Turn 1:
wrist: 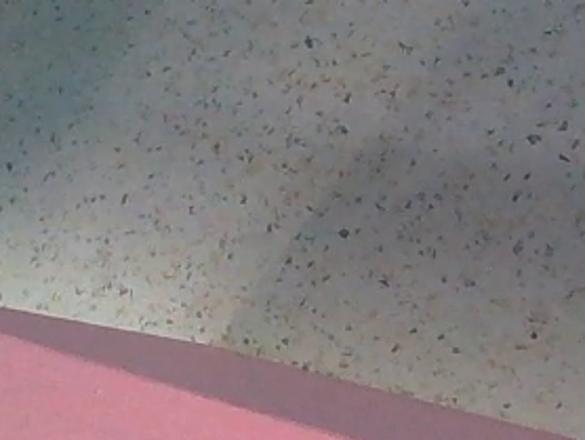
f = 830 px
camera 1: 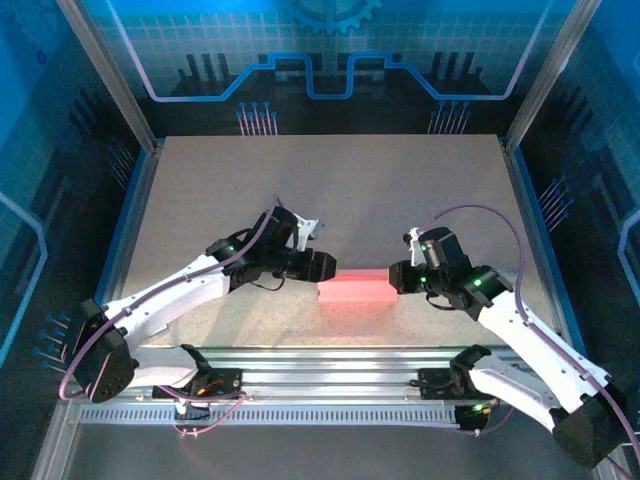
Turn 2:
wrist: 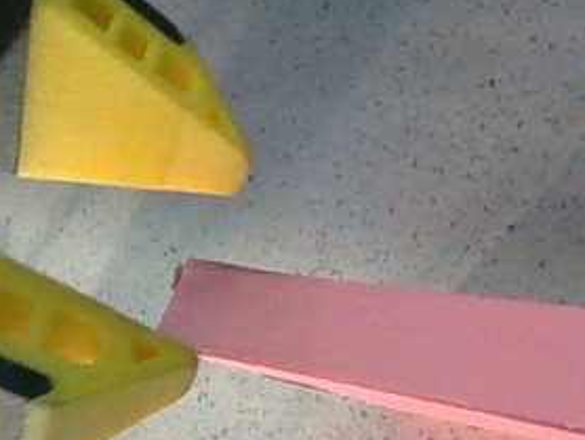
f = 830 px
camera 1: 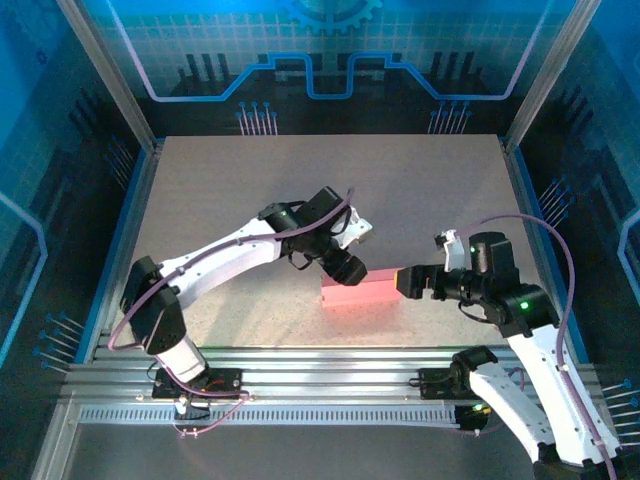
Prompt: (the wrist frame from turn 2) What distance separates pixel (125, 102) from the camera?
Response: 8.5 inches.

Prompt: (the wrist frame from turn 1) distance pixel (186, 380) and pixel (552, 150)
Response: They're about 5.7 inches apart.

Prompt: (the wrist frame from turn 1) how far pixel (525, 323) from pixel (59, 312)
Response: My estimate is 7.8 inches.

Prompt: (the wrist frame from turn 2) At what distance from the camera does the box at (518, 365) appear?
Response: Estimated at 7.0 inches.

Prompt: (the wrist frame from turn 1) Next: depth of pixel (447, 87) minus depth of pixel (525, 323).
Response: It's 1.4 inches deeper.

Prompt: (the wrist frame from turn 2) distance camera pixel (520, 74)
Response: Roughly 14.7 inches.

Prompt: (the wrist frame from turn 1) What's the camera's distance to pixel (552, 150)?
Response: About 9.7 inches.

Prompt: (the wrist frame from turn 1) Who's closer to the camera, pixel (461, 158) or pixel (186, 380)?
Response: It's pixel (186, 380).

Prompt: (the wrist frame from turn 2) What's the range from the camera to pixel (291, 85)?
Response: It's 19.0 inches away.

